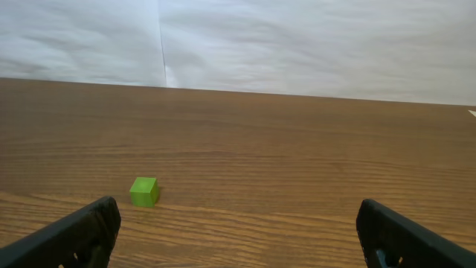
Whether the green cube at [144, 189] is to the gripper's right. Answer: No.
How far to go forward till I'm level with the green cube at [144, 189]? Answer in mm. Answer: 162
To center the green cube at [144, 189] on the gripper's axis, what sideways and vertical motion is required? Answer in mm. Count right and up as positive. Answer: -119, -129
